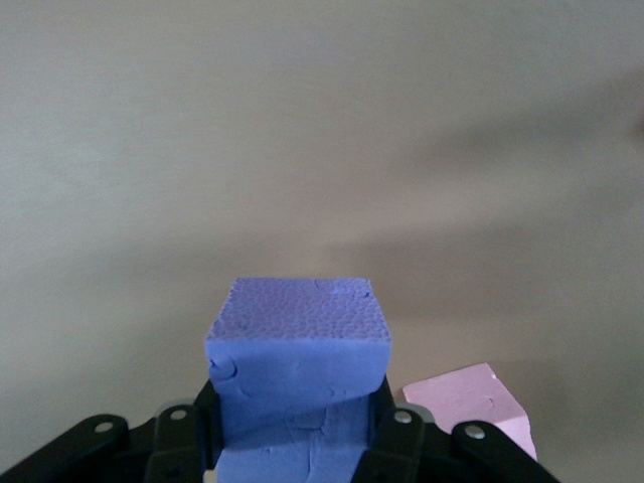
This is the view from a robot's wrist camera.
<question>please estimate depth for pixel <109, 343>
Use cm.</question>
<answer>27.0 centimetres</answer>
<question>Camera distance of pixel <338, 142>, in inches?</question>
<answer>9.4 inches</answer>
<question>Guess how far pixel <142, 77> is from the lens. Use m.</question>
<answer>0.228 metres</answer>
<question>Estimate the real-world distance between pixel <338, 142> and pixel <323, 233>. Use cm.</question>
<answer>5.8 centimetres</answer>
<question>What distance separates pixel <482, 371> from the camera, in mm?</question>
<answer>271 millimetres</answer>
